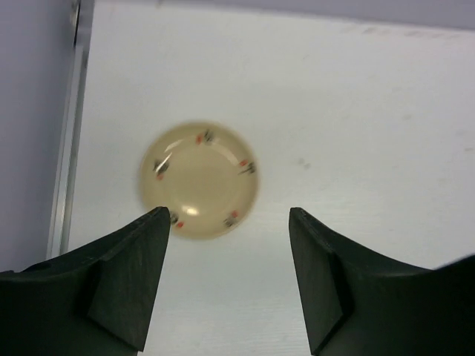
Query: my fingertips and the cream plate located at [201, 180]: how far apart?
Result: 23.5 centimeters
